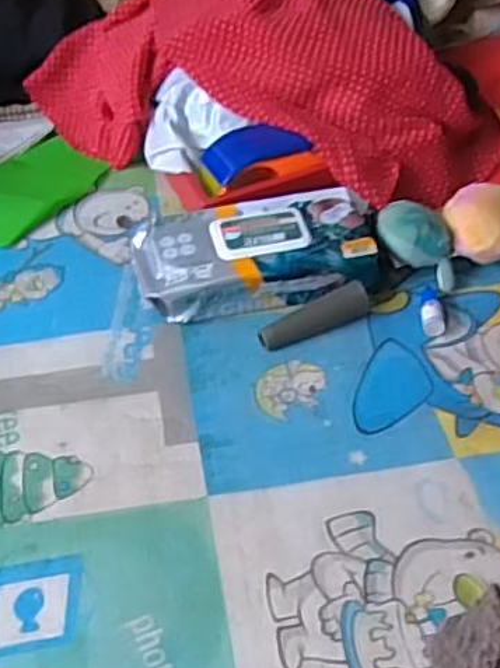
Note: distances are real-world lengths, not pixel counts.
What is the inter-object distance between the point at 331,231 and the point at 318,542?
313 mm

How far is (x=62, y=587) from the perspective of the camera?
59.9 cm

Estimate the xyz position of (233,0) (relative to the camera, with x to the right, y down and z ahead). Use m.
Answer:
(-0.019, -0.371, 0.890)

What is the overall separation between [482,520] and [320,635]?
0.534 ft

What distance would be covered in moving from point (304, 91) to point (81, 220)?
0.28m

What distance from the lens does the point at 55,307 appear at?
807 mm

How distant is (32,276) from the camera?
2.719 ft

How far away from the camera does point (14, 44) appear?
3.333 ft

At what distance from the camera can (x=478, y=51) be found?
1104 mm

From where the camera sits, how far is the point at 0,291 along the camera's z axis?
2.678ft

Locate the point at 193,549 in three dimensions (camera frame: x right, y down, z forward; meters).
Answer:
(-0.044, 0.169, 0.618)

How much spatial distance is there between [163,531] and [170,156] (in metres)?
0.43

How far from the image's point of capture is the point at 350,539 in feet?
2.04

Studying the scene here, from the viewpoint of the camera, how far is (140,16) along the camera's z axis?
3.113 ft

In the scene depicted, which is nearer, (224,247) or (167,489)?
(167,489)

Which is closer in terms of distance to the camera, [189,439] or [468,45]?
[189,439]

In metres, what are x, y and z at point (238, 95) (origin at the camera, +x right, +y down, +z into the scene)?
(-0.012, -0.262, 0.877)

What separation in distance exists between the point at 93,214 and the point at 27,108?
21.7cm

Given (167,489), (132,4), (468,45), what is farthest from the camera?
(468,45)

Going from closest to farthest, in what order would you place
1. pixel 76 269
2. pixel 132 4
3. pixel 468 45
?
pixel 76 269 < pixel 132 4 < pixel 468 45

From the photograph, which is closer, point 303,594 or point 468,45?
point 303,594

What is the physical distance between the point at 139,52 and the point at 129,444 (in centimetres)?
47.6

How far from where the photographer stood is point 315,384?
74.0cm
